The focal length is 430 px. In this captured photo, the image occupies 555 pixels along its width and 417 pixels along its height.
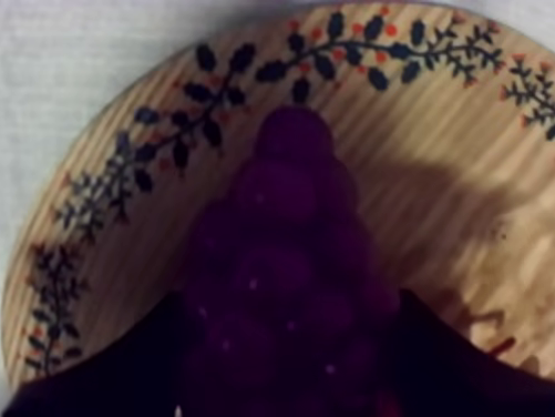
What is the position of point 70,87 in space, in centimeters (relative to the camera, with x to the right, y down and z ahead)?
(-6.5, -3.7, 11.9)

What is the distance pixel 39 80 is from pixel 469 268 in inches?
6.48

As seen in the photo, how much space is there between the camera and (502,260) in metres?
0.151

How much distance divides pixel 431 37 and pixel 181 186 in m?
0.087

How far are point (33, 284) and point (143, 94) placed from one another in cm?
7.5

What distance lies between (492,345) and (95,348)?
0.164 metres

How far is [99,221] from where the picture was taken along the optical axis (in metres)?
0.126

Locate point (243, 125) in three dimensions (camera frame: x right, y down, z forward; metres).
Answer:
(-0.010, -0.024, 0.122)

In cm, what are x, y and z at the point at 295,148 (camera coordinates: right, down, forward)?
(0.4, -1.5, 10.8)

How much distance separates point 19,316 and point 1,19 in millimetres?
102

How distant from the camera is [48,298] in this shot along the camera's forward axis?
0.435ft

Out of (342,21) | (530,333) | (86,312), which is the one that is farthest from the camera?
(530,333)

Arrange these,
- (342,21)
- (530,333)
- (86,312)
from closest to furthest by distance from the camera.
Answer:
(342,21) < (86,312) < (530,333)

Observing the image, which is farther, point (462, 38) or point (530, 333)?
point (530, 333)

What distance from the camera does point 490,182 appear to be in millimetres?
137

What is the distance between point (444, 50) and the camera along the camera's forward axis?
0.385 ft

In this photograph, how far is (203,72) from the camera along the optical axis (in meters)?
0.115

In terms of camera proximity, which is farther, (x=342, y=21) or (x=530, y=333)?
(x=530, y=333)

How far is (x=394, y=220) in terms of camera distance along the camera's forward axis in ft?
0.460

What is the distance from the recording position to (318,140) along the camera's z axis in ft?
0.363

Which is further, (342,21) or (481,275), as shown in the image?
(481,275)

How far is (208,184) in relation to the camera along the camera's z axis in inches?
5.00

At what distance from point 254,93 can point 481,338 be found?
0.136 meters
